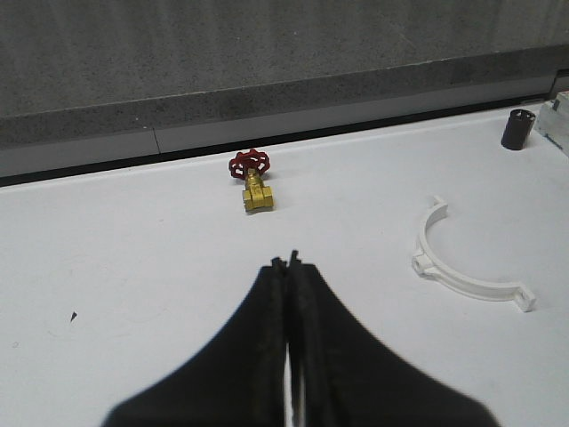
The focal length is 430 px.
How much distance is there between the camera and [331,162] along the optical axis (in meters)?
0.589

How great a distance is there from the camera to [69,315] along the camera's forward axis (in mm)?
419

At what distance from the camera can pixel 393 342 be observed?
384 mm

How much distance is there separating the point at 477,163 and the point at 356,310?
0.940 ft

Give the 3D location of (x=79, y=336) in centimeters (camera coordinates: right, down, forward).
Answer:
(-18.7, 13.0, 40.1)

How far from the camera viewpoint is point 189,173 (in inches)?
22.88

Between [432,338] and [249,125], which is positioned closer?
[432,338]

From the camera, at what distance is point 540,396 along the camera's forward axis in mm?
343

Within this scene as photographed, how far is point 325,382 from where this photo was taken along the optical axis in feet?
0.222

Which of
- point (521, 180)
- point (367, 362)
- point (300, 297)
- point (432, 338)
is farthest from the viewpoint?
point (521, 180)

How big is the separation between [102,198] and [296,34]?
0.380m

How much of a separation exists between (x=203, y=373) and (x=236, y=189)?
0.486 m

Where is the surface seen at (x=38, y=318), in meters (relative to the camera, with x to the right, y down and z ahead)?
(-0.234, 0.118, 0.417)

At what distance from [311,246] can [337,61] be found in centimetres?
27.4

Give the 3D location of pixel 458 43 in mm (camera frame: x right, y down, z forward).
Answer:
(251, -218, 637)

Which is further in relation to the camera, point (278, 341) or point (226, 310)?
point (226, 310)

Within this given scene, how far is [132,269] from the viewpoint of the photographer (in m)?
0.458

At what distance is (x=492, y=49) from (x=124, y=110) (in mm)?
502

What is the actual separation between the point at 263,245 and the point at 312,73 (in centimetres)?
24.4

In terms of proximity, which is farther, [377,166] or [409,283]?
[377,166]

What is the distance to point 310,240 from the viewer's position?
1.578 ft

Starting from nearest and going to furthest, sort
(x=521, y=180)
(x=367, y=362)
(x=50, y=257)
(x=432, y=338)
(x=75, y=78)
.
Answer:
(x=367, y=362) → (x=432, y=338) → (x=50, y=257) → (x=521, y=180) → (x=75, y=78)

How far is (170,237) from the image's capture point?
0.493m
